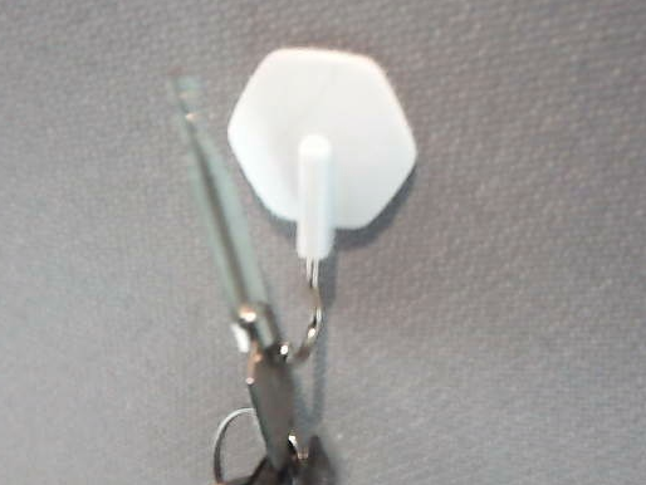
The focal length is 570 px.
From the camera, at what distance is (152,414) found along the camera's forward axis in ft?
0.467

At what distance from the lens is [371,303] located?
0.111 m

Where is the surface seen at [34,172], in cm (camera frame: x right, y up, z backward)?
(-5.8, 1.4, -11.9)

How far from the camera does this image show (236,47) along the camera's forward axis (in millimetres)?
95

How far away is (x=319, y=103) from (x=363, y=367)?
0.056 metres

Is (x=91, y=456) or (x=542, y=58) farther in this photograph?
(x=91, y=456)

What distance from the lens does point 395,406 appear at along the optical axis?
0.400 ft

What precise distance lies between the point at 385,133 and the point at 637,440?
78 mm

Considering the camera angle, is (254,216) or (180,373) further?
(180,373)

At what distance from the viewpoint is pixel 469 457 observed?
0.123m

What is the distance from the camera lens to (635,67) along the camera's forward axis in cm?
7.9

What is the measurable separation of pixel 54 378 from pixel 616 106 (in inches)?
5.42

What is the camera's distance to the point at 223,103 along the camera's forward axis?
0.328ft

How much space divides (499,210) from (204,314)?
6.5 centimetres

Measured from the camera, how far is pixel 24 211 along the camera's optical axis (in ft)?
0.407

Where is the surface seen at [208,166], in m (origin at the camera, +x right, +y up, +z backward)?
(-0.021, 0.014, -0.105)

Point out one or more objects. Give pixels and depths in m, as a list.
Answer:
- hook [323,132]: 0.095 m
